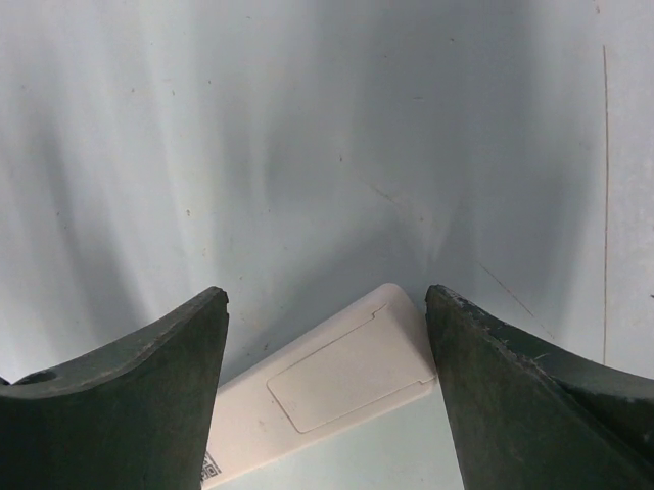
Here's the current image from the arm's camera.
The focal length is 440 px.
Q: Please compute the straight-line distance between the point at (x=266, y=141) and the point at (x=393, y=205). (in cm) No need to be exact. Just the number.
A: 5
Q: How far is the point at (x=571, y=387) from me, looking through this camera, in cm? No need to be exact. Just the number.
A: 7
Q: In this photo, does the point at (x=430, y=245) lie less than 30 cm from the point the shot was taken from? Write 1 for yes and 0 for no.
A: 1
